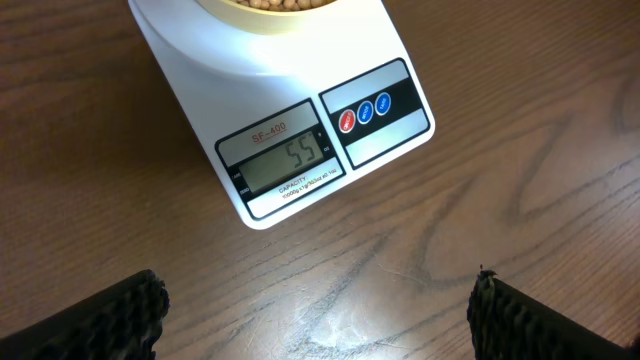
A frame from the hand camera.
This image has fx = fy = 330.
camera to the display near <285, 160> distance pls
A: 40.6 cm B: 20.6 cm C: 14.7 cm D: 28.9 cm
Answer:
B
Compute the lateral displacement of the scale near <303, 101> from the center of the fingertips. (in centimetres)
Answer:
Left by 1.2 cm.
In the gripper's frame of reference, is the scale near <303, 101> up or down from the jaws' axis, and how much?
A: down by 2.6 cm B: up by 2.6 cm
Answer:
B
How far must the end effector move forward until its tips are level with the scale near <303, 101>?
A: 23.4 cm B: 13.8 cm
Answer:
B
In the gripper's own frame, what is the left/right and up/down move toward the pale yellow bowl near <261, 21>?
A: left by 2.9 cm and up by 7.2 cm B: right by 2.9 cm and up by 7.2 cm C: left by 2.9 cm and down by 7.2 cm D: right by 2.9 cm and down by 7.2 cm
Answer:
A
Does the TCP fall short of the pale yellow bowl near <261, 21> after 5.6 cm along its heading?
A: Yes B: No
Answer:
A
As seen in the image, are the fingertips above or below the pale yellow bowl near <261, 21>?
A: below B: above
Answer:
A
